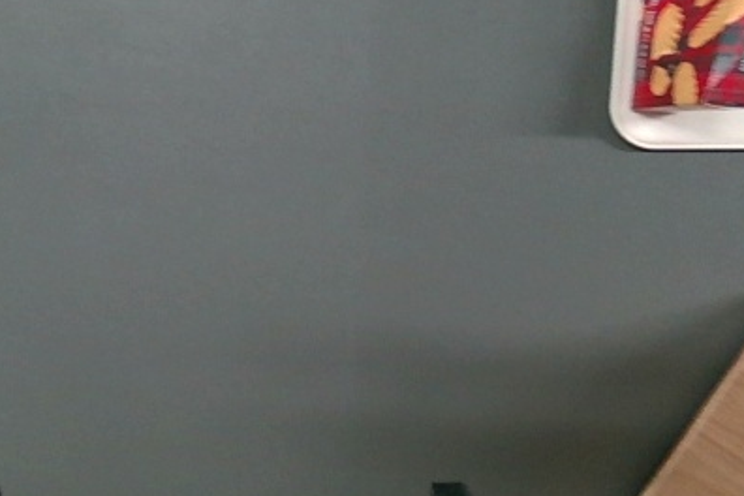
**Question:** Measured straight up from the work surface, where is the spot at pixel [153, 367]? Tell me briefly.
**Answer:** Its height is 0.000 metres.

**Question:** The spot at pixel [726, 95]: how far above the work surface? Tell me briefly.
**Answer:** Its height is 0.101 metres.

